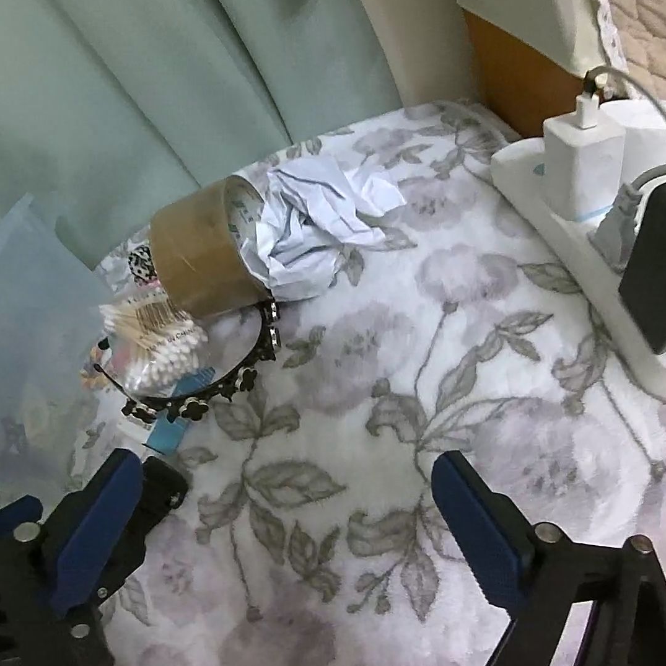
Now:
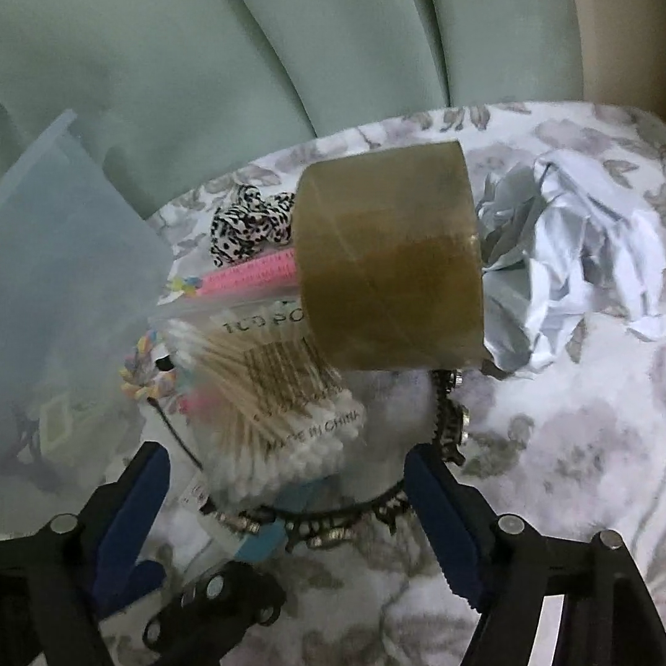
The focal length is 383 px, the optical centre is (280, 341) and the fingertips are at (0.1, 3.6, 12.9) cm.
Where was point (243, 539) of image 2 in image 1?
[150, 429]
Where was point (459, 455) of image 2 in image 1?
[271, 356]
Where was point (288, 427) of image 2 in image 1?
[155, 341]
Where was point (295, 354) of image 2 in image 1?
[162, 307]
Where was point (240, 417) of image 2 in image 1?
[135, 344]
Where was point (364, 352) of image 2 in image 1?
[198, 299]
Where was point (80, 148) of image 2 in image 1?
[37, 220]
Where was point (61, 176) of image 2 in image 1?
[25, 244]
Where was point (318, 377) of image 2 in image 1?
[173, 316]
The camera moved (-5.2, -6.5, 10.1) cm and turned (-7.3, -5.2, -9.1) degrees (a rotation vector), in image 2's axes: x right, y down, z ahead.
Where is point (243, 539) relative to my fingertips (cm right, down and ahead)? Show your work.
In image 1: (150, 429)
Lens distortion: large, but it has little effect on this depth
Corrected for the turn = (150, 429) rotated by (7.3, 5.2, 9.1) degrees = (182, 359)
Disparity in y = 359 − 539 = -180 px
Pixels from centre = 359 − 341 = 18 px
Depth = (focal length × move down − pixels from centre × move ahead) / disparity = (383 × (-6.5) − 18 × 10.1) / (-180) = (-2489.5 − 181.8) / (-180) = -2671.3 / (-180) = 14.8 cm
Right of the camera ≈ -1.6 cm
Down from the camera ≈ 8.5 cm
Offset = (right, down, depth) − fingertips = (-1.6, 8.5, 14.8) − (0.1, 3.6, 12.9) = (-1.7, 4.9, 1.9) cm
Between the fingers? no
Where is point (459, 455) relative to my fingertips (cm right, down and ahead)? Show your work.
In image 1: (271, 356)
Lens distortion: too large to triangulate
Depth by eye ≈ 13.3 cm
Right of the camera ≈ 7.0 cm
Down from the camera ≈ 4.5 cm
Offset = (right, down, depth) − fingertips = (7.0, 4.5, 13.3) − (0.1, 3.6, 12.9) = (6.9, 0.9, 0.4) cm
Between the fingers? no
